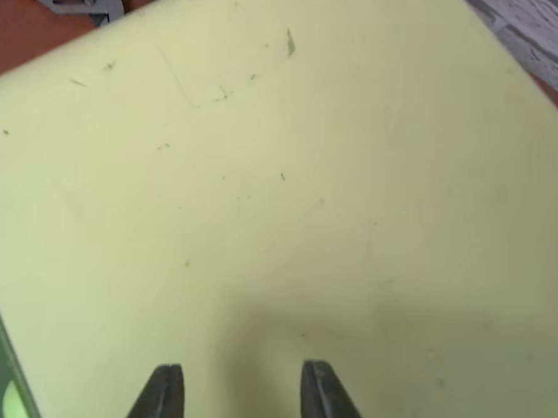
[request] Could you estimate how far the point at x=282, y=152 is from the camera?
[reply] 0.140 m
[request] how about the point at x=263, y=77, is it farther than 0.08 m from the camera
Return a boolean.
[reply] true
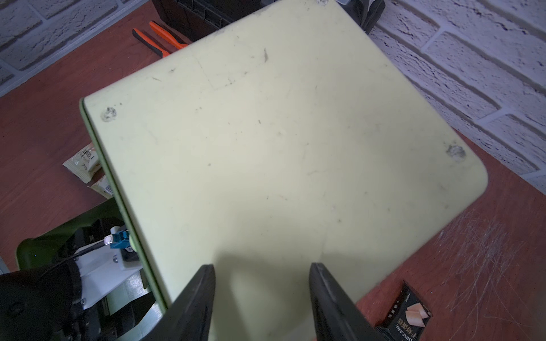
[request] Could you estimate how far the point at x=369, y=166 is from the camera?
[reply] 0.117 m
[request] how about the point at x=88, y=84, is it farther than 0.78 m from the camera
Return a boolean.
[reply] false
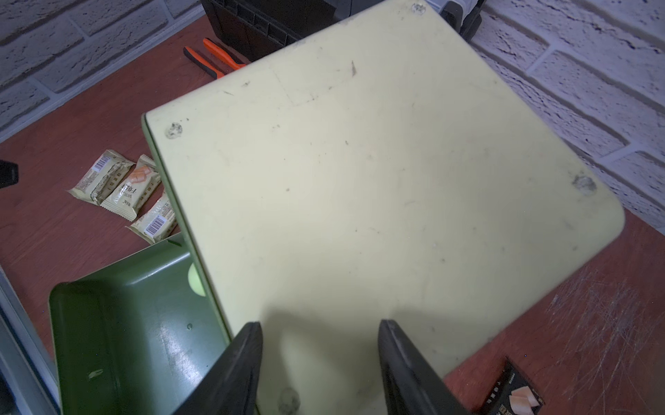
[request] Could you estimate how far the point at x=295, y=43 is from the camera?
[reply] 0.150 m
[request] how about the point at x=222, y=161, is it farther than 0.06 m from the camera
Return a boolean.
[reply] true
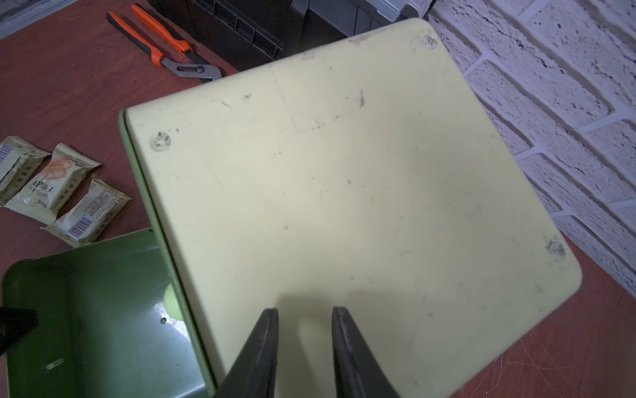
[request] Could you estimate how far the point at x=127, y=298 is from the camera?
[reply] 0.271 m
[request] how about the point at x=504, y=105, is it farther than 0.64 m from the camera
Return a boolean.
[reply] false
